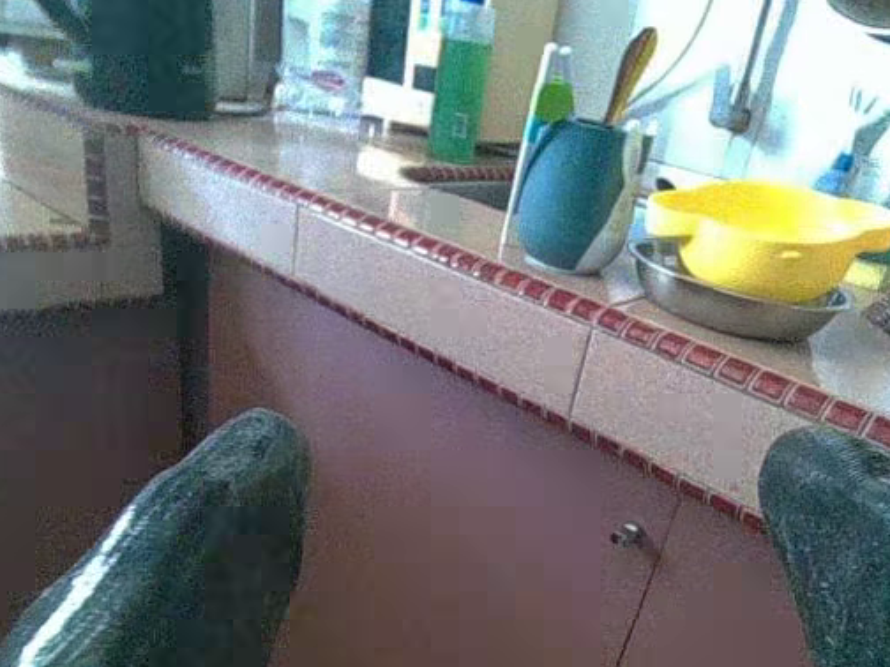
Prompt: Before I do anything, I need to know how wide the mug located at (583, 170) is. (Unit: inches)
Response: 3.0

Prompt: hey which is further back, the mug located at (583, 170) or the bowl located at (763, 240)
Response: mug

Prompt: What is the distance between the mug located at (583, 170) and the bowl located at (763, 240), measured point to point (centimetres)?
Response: 12.6

